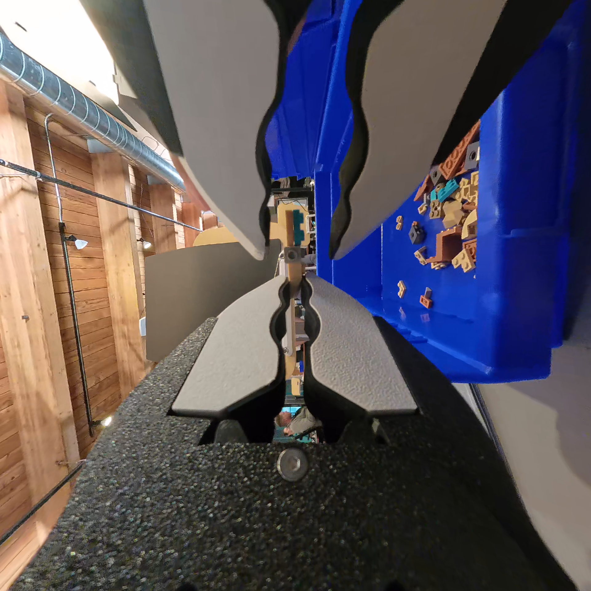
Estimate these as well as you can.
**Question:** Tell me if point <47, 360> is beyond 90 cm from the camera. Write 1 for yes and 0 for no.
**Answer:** 1

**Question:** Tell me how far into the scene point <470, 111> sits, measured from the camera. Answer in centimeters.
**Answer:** 6.4 cm

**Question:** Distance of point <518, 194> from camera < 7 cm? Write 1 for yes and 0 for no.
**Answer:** 0

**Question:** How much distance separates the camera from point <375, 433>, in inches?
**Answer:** 2.4 in

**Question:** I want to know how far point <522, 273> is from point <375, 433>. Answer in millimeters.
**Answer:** 98 mm

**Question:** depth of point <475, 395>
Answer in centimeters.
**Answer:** 18.9 cm

